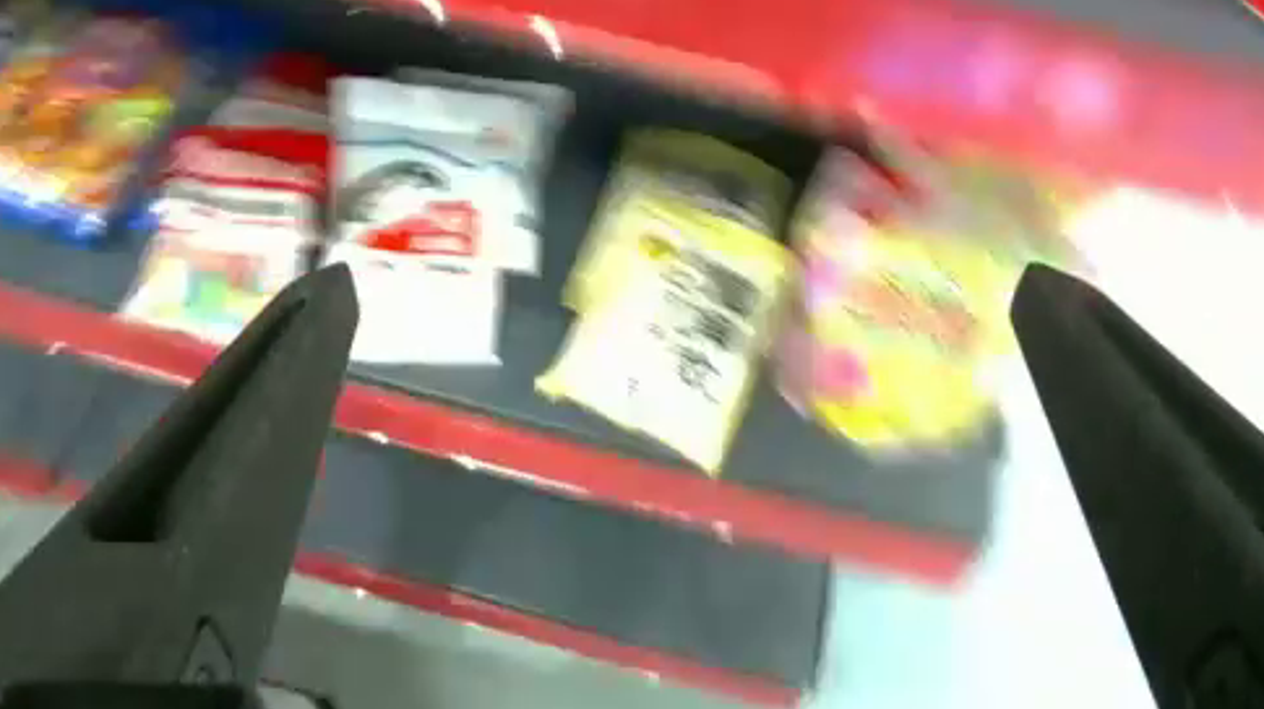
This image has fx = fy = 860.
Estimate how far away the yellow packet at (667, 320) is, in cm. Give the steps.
True size ~ 12.6 cm
Endpoints: (602, 289), (757, 364)
Size in the image = sqrt((757 - 602)**2 + (364 - 289)**2) = 172 px
Depth = focal length * true size / size in the image = 860 * 12.6 / 172 = 63.0 cm
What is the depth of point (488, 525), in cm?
96.5
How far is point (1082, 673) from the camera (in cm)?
105.4
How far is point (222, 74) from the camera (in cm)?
70.5
